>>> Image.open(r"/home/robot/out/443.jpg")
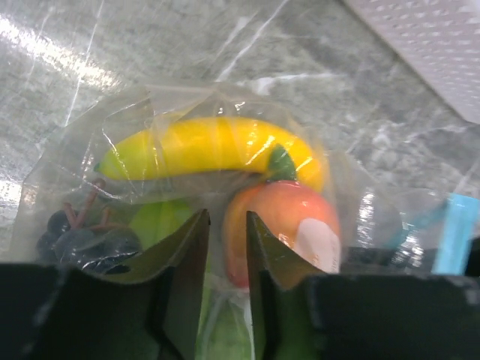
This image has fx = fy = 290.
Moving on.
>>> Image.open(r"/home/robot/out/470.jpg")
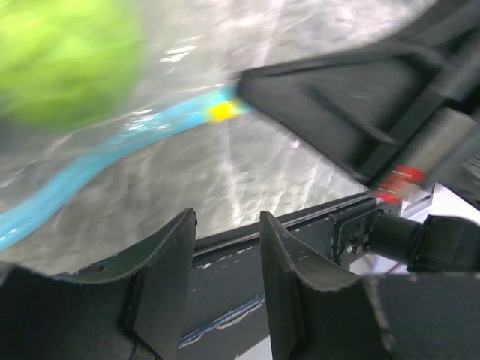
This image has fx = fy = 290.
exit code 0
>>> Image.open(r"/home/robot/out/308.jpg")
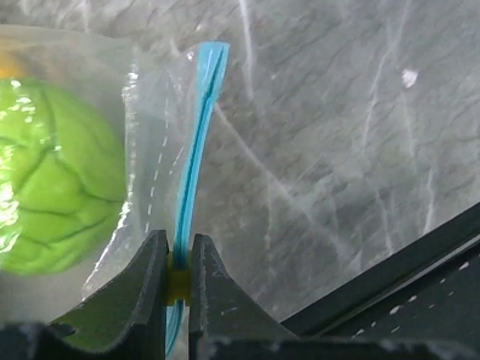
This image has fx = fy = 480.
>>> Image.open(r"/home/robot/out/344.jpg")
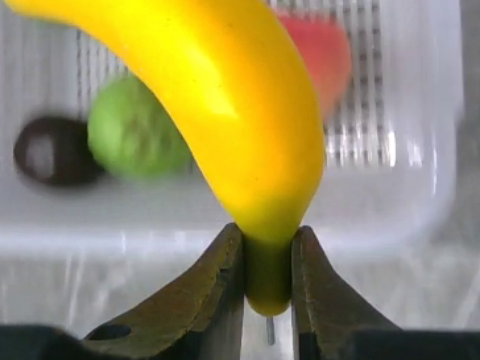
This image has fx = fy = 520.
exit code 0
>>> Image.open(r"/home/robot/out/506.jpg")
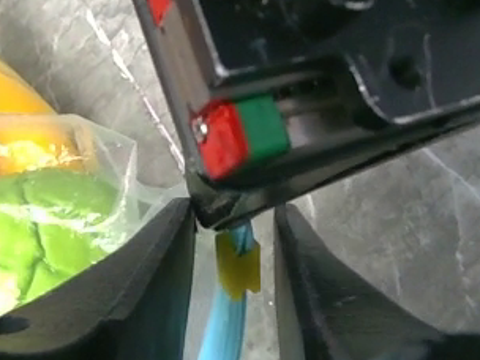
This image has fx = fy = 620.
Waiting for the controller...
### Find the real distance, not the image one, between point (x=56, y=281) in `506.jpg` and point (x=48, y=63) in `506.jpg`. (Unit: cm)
Around 13.0 cm

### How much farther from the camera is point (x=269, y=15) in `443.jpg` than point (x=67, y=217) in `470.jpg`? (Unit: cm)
3.9 cm

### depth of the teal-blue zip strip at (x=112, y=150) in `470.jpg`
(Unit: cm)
Around 17.8 cm

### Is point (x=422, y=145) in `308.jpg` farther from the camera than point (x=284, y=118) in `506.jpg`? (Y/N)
Y

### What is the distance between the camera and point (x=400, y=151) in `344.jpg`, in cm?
Around 32.8 cm

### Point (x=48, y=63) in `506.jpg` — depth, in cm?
Around 27.4 cm

